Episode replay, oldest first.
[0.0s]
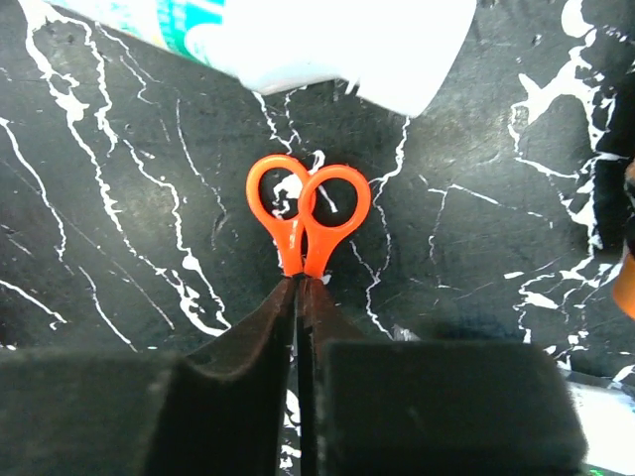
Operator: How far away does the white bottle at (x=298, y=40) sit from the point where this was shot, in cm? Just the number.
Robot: 7.8
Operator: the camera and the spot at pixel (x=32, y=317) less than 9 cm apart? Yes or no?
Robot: no
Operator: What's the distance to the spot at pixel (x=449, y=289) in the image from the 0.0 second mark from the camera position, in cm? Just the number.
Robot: 14.9
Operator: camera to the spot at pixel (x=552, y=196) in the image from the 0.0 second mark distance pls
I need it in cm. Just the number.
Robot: 12.7
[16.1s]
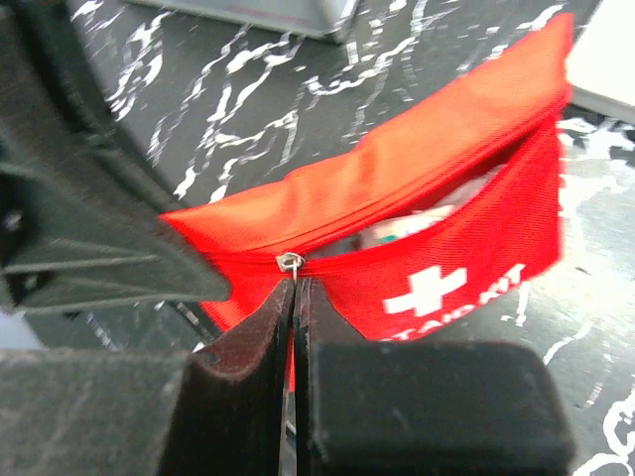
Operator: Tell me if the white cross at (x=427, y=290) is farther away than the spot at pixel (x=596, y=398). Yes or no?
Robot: no
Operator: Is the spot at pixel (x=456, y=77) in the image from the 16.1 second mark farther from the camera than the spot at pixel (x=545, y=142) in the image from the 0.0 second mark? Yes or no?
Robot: yes
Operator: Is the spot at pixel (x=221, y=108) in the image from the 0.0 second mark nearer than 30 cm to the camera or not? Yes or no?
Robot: yes
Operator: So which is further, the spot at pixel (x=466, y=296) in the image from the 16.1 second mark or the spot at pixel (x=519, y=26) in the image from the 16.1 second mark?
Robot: spot at pixel (x=519, y=26) in the image from the 16.1 second mark
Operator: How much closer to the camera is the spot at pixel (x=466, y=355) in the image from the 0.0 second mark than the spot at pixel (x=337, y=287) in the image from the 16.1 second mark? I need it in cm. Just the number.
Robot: 11.7
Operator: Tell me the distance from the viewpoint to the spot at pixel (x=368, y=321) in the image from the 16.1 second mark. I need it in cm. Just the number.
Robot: 16.5
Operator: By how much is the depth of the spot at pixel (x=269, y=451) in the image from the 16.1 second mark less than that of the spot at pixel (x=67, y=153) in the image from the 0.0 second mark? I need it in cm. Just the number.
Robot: 6.0
